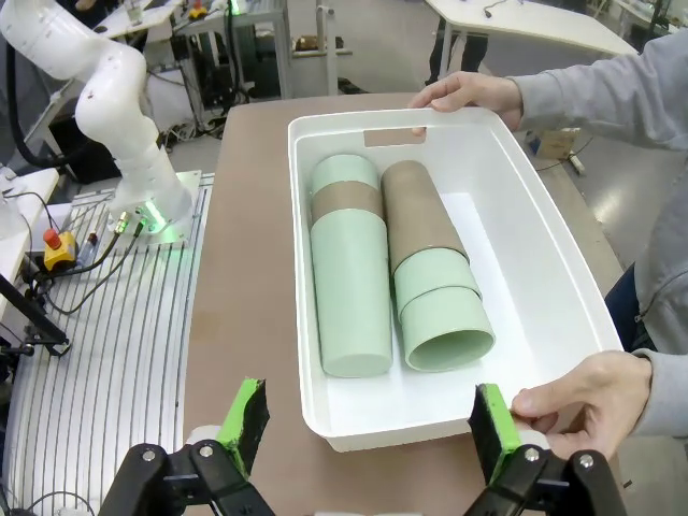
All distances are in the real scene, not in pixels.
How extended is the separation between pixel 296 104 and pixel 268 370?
0.658 metres

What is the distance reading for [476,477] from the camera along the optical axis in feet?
1.376

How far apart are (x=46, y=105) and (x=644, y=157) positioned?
5.746 m

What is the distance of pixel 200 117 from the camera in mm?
2231

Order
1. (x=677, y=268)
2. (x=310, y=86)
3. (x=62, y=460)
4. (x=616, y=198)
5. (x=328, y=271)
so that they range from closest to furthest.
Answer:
(x=328, y=271), (x=677, y=268), (x=62, y=460), (x=616, y=198), (x=310, y=86)

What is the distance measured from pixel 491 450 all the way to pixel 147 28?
2557mm

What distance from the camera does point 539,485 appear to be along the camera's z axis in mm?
79

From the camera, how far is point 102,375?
0.638 meters

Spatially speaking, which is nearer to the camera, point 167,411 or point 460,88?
point 460,88

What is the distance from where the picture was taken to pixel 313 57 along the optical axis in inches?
115.30

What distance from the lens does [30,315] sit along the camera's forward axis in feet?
1.578

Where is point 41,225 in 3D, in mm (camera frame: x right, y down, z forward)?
(-870, -133, 860)

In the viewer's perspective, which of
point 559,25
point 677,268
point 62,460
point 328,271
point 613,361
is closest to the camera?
point 613,361

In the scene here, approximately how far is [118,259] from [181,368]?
0.335m

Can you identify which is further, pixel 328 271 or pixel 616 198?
pixel 616 198

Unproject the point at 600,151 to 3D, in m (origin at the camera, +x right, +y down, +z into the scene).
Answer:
(1.864, -0.877, 2.273)

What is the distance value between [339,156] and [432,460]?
0.393m

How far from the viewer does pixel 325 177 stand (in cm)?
43.5

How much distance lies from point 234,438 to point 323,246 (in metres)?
0.296

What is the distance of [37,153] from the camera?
1691 mm

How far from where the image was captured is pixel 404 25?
3439 millimetres

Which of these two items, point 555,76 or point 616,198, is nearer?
point 555,76

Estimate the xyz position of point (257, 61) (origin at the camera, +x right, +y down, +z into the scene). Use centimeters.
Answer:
(-60.6, -146.6, 237.4)
